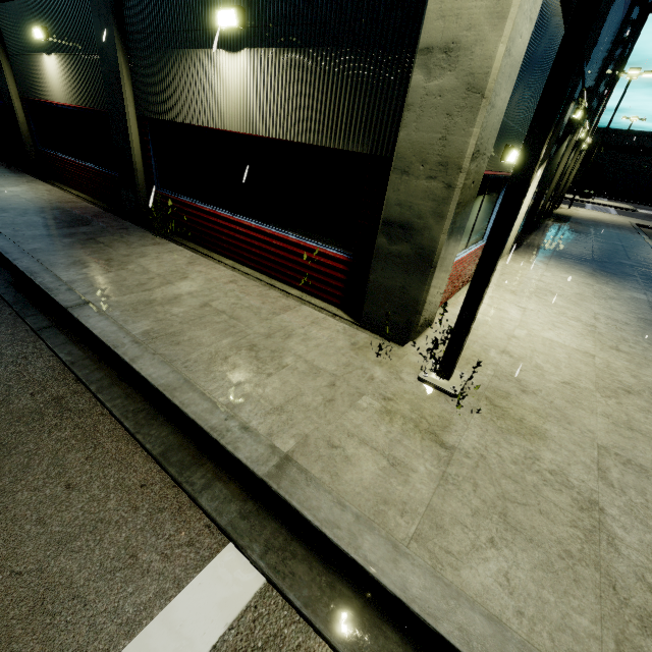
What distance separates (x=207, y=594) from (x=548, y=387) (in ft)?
15.3

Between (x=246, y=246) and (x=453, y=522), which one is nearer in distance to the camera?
(x=453, y=522)

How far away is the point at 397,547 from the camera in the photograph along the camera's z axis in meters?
2.44

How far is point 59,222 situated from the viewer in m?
7.88

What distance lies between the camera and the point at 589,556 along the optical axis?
8.50 ft

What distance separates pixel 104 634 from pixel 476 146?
548 centimetres

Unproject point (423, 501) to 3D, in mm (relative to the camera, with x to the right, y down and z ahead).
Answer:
(840, 1517, 2814)

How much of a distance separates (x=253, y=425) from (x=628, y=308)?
30.9ft

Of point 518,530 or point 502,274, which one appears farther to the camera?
point 502,274

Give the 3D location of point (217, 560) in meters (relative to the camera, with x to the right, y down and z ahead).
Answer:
(-0.82, 1.78, 2.46)

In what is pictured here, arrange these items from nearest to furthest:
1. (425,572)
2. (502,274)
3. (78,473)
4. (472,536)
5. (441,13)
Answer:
(425,572), (472,536), (78,473), (441,13), (502,274)

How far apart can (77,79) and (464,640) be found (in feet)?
44.0

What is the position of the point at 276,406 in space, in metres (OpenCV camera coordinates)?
(-0.54, 0.88, 3.55)

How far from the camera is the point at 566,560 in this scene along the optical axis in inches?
100

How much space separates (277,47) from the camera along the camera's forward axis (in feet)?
16.6

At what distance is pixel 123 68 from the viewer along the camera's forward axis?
7289 millimetres

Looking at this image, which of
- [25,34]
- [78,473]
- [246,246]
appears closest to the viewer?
[78,473]

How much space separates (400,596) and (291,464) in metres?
1.24

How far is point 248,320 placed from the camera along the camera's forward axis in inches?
199

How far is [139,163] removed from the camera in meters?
8.27

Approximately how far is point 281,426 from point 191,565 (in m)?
1.30

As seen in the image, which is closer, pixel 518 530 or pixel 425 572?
pixel 425 572

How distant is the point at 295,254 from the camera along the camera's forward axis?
6.25m
